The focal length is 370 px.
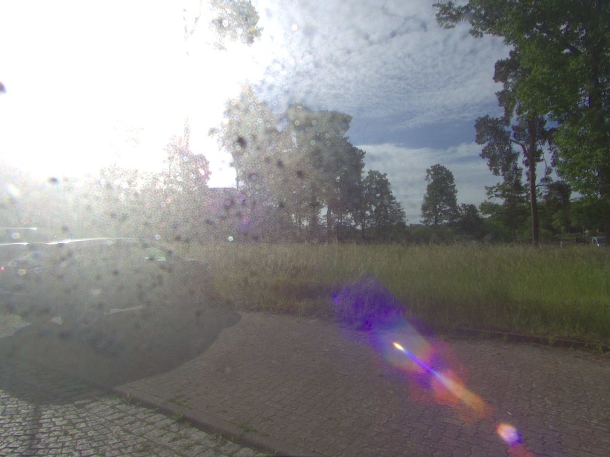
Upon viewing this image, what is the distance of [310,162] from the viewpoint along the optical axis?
51.8m

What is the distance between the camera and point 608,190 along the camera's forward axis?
77.7 ft

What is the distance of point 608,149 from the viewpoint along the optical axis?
71.4 feet

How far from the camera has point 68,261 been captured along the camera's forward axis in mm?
6107

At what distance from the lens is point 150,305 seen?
868 cm

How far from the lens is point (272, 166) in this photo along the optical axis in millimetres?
53717

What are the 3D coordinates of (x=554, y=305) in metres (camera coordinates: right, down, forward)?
(4.17, 1.26, 6.52)

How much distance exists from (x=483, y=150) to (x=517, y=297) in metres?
40.4

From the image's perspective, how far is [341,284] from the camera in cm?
904

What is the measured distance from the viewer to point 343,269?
9202 millimetres

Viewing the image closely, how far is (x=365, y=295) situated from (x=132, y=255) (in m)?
4.71

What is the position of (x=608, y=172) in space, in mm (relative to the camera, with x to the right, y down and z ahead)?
(18001, -3176, 23424)

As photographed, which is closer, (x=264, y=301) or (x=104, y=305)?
(x=104, y=305)

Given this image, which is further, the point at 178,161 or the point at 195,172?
the point at 178,161

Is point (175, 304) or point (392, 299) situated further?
point (175, 304)

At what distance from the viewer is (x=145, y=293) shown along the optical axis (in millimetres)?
7163

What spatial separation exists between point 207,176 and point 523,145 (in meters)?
48.9

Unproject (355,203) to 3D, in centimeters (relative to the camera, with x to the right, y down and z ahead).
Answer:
(672, -324, 5107)

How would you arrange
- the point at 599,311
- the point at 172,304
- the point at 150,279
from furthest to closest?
the point at 172,304
the point at 150,279
the point at 599,311

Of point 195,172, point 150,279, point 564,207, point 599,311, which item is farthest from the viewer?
point 195,172

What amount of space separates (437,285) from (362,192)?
4586cm

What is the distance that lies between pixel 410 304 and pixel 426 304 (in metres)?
0.28

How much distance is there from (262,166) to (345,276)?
39771 millimetres
